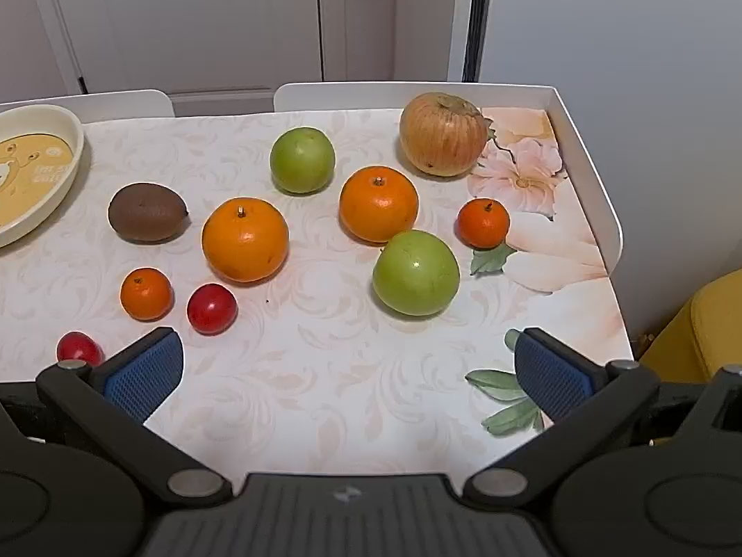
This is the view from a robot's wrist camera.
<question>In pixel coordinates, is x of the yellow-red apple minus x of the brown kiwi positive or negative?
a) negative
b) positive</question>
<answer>b</answer>
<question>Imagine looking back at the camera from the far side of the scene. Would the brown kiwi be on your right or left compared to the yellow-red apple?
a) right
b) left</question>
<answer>a</answer>
